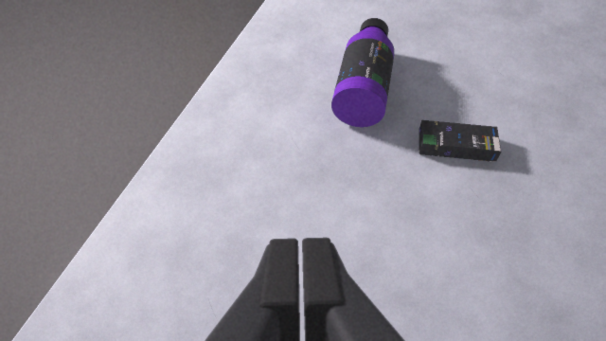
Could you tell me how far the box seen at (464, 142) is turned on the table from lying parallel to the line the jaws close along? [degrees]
10°

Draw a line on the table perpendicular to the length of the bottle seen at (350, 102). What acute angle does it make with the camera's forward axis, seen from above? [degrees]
77°

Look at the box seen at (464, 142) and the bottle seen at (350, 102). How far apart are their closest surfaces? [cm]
3.5 cm

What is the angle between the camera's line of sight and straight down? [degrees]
37°

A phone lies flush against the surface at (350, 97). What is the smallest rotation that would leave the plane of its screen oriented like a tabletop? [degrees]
90°

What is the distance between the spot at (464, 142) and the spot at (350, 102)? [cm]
10.6 cm

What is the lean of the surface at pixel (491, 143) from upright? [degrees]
90°

